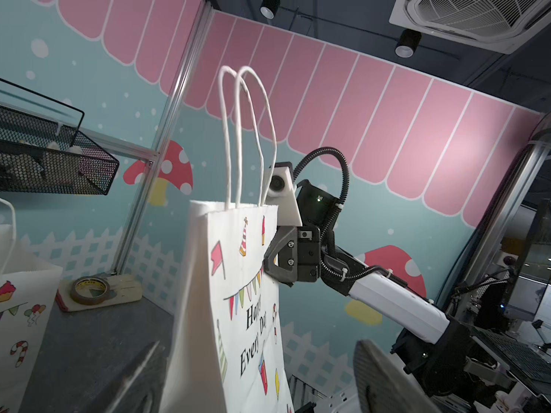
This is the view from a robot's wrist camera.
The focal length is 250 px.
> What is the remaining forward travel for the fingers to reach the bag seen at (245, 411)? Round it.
3 centimeters
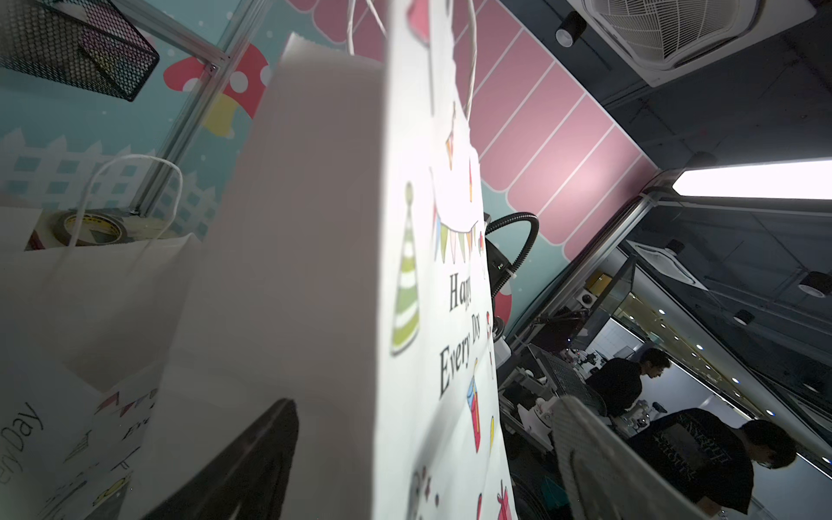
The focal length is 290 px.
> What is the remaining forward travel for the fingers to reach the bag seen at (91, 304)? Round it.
20 centimeters
